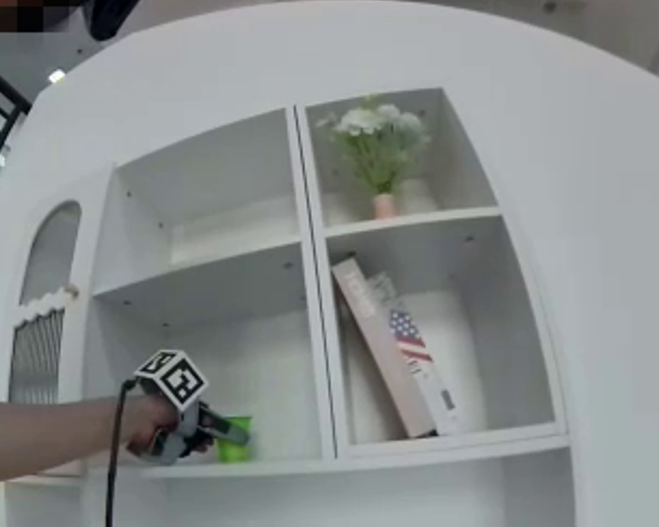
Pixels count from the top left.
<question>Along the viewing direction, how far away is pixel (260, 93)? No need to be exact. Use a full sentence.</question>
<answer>Measured from the camera, pixel (260, 93) is 106 centimetres away.</answer>
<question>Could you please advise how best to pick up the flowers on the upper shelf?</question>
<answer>Gently, by the base.</answer>
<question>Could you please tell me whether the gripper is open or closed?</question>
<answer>It's hard to tell for certain, as the gripper's jaws are not clearly visible from this angle.</answer>
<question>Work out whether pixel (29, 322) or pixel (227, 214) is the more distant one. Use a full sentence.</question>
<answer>Between pixel (29, 322) and pixel (227, 214), the one lying at greater depth is pixel (227, 214).</answer>
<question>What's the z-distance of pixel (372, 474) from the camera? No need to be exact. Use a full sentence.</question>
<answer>The scene depth at pixel (372, 474) is 51 centimetres.</answer>
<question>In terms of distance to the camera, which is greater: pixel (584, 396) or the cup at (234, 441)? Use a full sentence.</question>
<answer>For pixel (584, 396) versus the cup at (234, 441), the deeper object is pixel (584, 396).</answer>
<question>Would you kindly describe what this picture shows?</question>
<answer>A hand holding a gripper device with a black-and-white marker cube reaches toward a green container in a white shelving unit that also holds flowers and leaning book-like items.</answer>
